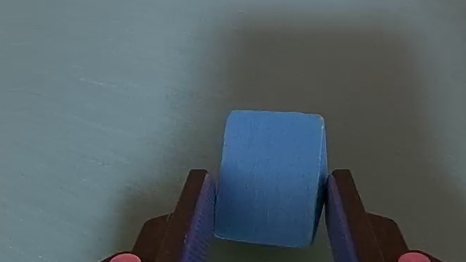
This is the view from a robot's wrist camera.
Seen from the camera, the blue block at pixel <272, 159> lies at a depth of 4.6 inches.
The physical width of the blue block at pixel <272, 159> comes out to 1.2 inches.
